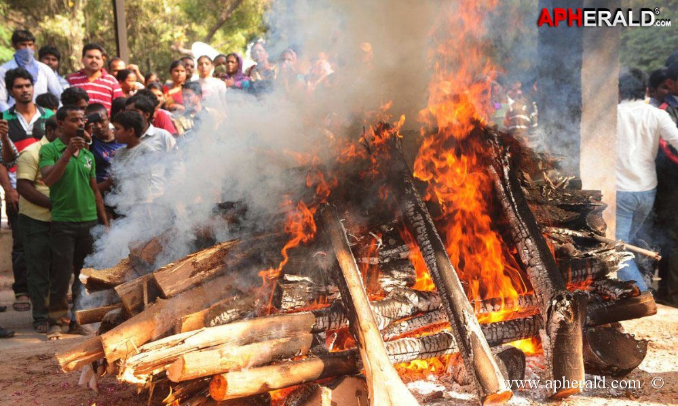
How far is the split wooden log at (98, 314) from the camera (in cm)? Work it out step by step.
Edges: (75, 315), (121, 306)
Actual size ≈ 34.7 cm
Size in the image = sqrt((121 - 75)^2 + (315 - 306)^2) = 47 px
Focal length ≈ 560 px
Depth = focal length * actual size / size in the image = 560 * 34.7 / 47 = 413.4 cm
